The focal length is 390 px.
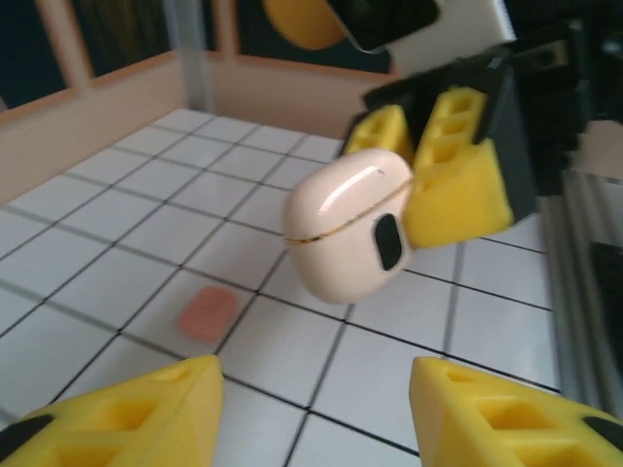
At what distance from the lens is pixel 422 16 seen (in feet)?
0.521

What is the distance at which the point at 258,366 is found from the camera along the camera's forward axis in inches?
13.83

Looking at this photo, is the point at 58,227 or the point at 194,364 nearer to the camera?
the point at 194,364

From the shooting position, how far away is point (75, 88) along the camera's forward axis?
58.7 cm

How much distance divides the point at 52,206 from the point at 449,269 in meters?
0.534

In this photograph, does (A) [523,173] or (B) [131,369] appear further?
(B) [131,369]

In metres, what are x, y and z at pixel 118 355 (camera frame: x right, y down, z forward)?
(-0.178, 0.111, 0.355)

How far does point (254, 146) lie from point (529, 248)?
0.463m

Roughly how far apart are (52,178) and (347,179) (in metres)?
0.629

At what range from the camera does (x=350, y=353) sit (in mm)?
364

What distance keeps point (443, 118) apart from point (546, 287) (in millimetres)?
382

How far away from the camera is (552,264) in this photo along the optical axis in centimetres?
46.8

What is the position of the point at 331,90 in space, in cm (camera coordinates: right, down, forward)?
(4.1, -27.5, 73.0)

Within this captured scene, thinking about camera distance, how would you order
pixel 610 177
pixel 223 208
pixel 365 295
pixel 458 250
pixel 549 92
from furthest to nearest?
pixel 610 177 → pixel 223 208 → pixel 458 250 → pixel 549 92 → pixel 365 295

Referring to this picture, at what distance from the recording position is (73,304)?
1.311 feet

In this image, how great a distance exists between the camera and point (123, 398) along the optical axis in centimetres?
6.8

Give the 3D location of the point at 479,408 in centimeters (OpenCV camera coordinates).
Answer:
(3.1, 3.1, 7.0)

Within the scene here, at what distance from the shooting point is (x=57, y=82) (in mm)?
559

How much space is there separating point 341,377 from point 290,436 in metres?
0.068

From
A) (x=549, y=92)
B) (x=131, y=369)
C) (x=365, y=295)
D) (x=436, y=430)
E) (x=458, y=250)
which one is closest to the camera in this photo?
(x=436, y=430)

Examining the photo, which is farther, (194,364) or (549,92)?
(549,92)

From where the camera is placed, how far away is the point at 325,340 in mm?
375

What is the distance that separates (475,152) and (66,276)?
45.4 centimetres
